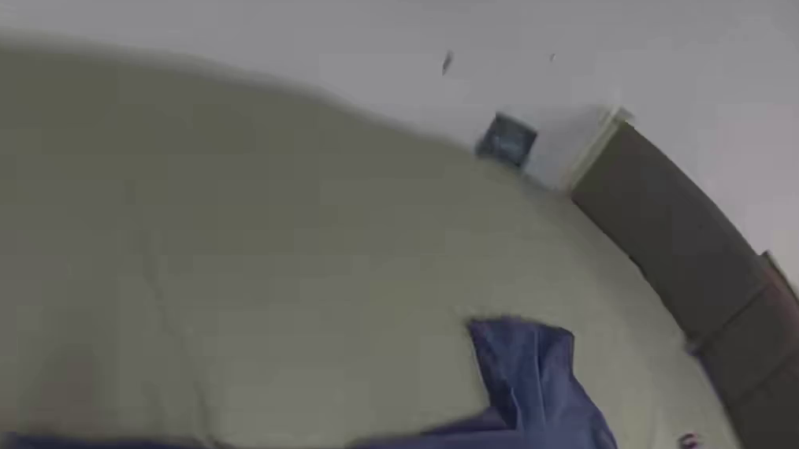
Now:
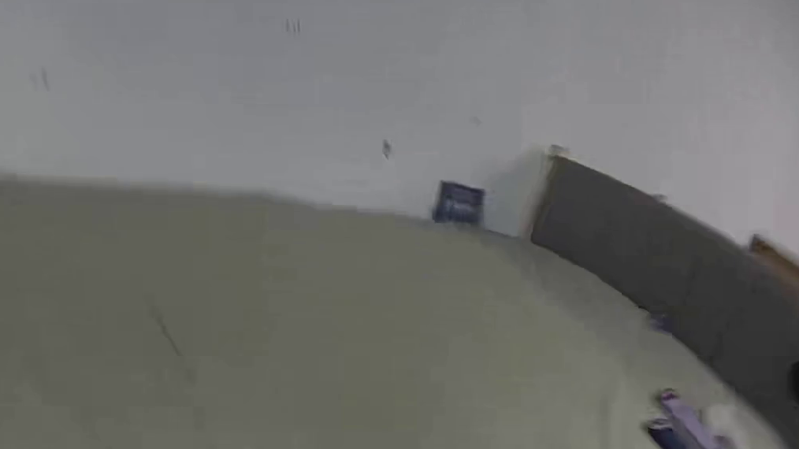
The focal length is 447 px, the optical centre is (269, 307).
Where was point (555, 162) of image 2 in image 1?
[620, 127]
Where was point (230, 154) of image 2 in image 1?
[257, 29]
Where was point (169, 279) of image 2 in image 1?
[168, 223]
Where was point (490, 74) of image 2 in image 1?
[581, 11]
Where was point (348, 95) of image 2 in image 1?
out of view
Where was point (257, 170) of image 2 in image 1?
[287, 54]
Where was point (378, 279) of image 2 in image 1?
[436, 244]
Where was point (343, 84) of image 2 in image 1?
out of view
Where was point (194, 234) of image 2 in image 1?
[204, 140]
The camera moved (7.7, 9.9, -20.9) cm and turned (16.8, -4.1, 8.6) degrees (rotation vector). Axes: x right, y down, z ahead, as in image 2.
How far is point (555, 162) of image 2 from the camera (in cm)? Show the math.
In image 1: (620, 127)
Lens distortion: too large to triangulate
Depth ≈ 124.1 cm
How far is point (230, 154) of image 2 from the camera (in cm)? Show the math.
In image 1: (257, 29)
Lens distortion: too large to triangulate
Depth ≈ 116.1 cm
